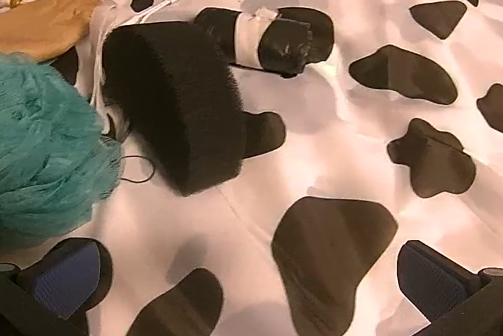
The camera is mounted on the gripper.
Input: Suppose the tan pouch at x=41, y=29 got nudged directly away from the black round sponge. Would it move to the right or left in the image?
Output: left
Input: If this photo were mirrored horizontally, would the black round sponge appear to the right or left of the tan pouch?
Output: left
